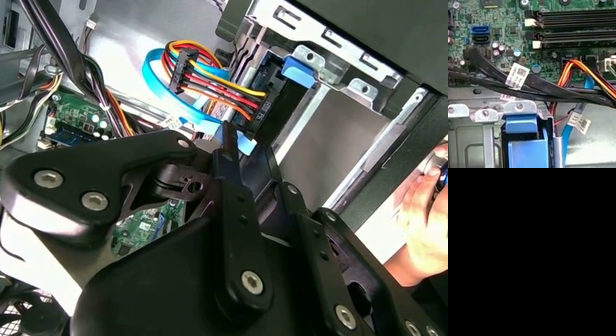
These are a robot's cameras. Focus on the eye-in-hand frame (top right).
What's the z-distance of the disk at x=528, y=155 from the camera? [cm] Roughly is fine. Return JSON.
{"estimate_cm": 16}

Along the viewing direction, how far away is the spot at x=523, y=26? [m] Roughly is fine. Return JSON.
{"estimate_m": 0.30}

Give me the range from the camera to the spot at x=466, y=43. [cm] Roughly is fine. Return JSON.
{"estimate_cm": 30}

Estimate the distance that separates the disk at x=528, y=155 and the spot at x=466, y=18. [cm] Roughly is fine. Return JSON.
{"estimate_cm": 19}

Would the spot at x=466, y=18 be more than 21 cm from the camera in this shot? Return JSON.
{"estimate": true}

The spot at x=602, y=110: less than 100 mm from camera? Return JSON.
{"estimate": false}

